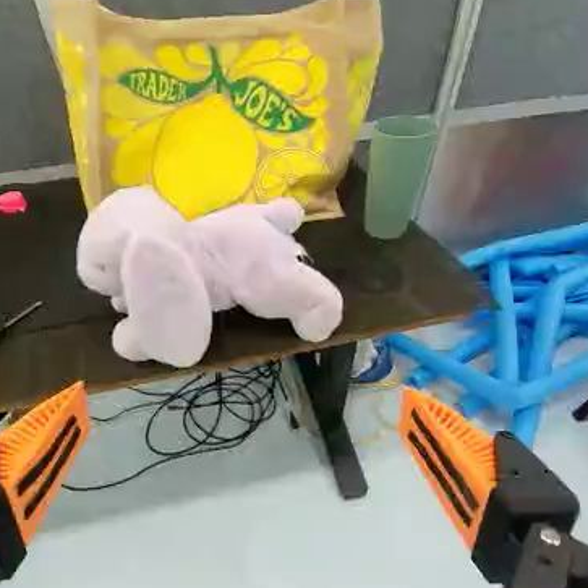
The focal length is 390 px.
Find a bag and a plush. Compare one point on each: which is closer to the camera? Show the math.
Bag: at (221, 112), depth ~ 62.5 cm
Plush: at (167, 268), depth ~ 38.9 cm
Depths: 38.9 < 62.5
Closer: plush
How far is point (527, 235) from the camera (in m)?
1.29
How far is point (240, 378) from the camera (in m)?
1.25
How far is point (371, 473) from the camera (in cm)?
100.5
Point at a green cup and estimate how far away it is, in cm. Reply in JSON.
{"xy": [404, 138], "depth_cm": 52.4}
